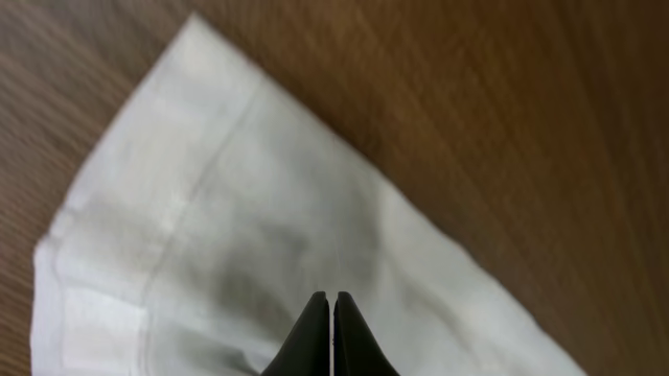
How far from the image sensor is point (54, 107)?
0.312 ft

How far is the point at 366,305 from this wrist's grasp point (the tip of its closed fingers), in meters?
0.061

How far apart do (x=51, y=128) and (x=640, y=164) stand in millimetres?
277

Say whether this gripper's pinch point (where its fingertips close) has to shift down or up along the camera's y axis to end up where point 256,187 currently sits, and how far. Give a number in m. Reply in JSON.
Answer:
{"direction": "up", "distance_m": 0.034}

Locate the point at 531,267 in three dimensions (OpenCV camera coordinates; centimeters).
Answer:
(11.0, 4.4, 18.9)

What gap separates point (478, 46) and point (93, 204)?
0.493 feet

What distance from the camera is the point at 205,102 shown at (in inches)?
4.24

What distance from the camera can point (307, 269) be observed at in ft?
0.446

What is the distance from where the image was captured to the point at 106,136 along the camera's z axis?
10.1 cm

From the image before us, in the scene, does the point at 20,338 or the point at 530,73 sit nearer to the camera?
the point at 20,338

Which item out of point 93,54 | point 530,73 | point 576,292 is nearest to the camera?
point 93,54

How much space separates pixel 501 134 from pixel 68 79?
162mm

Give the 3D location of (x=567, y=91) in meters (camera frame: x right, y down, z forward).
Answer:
(0.110, -0.046, 0.160)

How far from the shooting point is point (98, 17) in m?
0.093

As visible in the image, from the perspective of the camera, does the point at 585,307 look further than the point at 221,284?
Yes

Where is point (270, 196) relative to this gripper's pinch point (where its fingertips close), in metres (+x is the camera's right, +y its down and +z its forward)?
(-0.022, -0.031, 0.027)

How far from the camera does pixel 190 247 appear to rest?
0.116 meters

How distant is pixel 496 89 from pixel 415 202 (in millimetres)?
60

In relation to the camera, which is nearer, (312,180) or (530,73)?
(312,180)

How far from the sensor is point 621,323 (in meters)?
0.243

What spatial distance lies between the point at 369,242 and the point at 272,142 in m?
0.059

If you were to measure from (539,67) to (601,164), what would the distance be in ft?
0.249

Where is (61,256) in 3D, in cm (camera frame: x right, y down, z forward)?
(-8.5, 2.1, 10.4)

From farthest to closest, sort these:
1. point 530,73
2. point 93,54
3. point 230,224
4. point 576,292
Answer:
1. point 576,292
2. point 530,73
3. point 230,224
4. point 93,54

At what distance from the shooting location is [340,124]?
12.6cm

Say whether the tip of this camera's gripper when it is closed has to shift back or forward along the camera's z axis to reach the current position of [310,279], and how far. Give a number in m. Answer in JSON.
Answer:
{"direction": "forward", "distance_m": 0.042}

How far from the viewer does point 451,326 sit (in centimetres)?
17.6
